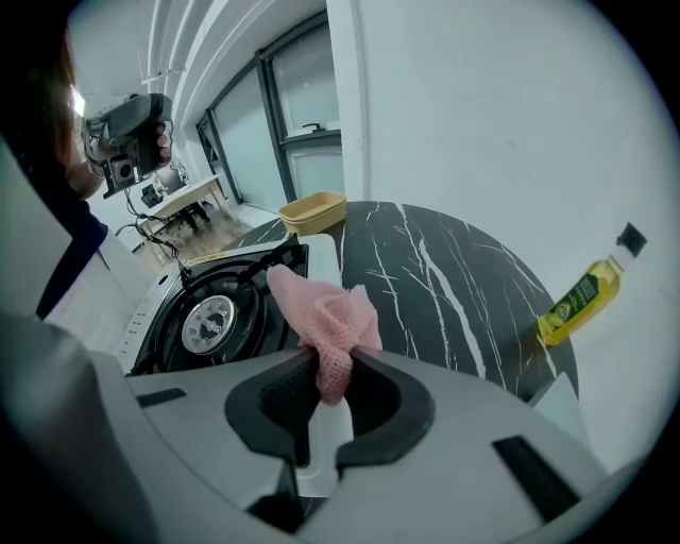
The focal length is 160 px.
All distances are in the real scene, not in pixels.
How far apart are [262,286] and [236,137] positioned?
2.540 m

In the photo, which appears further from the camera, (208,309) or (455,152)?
(455,152)

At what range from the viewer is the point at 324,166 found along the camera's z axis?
1144 millimetres

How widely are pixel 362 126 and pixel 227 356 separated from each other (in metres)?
0.803

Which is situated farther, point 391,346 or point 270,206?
point 270,206

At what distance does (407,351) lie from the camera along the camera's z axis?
0.575 ft

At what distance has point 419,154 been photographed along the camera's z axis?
0.505 metres

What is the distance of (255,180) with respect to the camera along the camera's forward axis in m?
1.878

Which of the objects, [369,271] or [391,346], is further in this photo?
[369,271]

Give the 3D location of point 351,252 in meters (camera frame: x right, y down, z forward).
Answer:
(0.027, -0.030, 0.319)

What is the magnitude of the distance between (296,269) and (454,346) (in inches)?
8.69

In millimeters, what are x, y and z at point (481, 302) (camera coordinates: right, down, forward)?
(231, 56, 203)

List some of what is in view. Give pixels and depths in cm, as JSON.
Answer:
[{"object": "cloth", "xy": [325, 313], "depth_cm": 9.6}]

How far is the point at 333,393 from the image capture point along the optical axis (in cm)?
8.6

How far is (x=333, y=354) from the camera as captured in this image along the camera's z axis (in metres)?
0.086

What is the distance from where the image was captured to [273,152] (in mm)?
1346

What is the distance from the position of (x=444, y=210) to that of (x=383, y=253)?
1.595 feet

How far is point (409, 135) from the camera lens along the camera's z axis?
0.480 m
